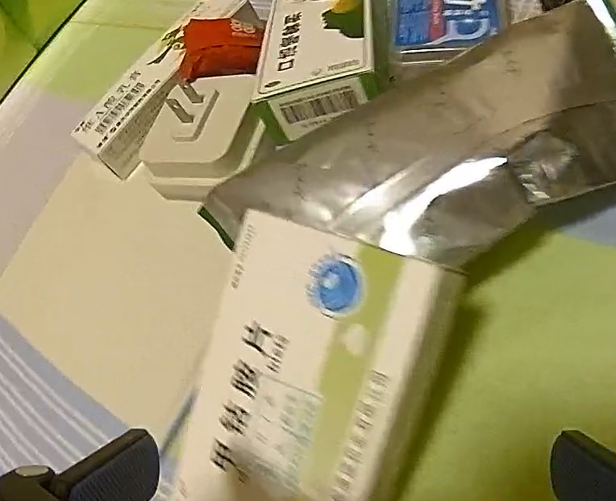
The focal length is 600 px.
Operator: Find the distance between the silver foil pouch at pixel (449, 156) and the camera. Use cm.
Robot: roughly 19.7 centimeters
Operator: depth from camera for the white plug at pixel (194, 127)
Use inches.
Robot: roughly 10.9 inches
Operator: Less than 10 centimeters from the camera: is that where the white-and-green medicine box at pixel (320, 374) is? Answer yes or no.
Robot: no
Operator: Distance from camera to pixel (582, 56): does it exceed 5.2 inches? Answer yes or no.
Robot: yes
